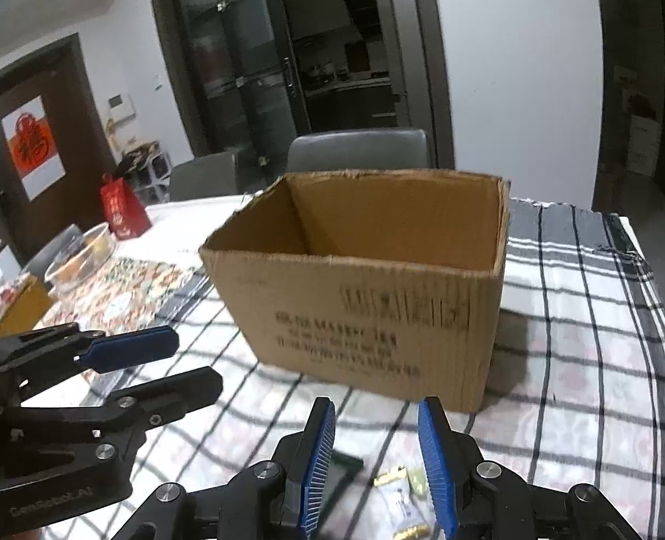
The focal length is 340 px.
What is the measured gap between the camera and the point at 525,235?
0.431 m

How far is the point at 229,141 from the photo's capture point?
1.920m

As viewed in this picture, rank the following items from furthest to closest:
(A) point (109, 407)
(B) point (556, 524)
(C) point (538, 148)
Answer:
1. (C) point (538, 148)
2. (A) point (109, 407)
3. (B) point (556, 524)

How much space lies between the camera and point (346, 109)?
332.7cm

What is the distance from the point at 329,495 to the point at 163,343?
6.36 inches

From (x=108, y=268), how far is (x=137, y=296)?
301 millimetres

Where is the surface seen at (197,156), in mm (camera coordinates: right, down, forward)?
(-874, -746, 1960)

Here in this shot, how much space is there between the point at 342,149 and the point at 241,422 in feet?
2.005

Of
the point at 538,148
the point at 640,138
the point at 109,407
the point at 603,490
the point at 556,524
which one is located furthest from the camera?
the point at 640,138

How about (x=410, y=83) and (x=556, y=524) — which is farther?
(x=410, y=83)

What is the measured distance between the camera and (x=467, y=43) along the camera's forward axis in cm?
95.1

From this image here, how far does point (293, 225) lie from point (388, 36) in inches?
55.24

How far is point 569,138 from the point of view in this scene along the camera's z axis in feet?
3.147

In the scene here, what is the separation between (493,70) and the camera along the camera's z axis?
969 mm

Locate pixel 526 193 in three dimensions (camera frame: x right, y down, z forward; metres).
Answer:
(0.772, -0.337, 1.186)

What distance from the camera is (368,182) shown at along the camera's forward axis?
1.041 ft

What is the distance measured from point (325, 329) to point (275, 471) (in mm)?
175

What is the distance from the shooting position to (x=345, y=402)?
0.938 ft

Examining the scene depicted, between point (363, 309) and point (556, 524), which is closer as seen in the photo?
point (556, 524)

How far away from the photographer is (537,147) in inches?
41.44

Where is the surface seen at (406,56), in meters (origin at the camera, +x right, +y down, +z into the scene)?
(0.286, -0.962, 1.251)

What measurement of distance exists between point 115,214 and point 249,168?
1.235 metres

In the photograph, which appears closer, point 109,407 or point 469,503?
point 469,503
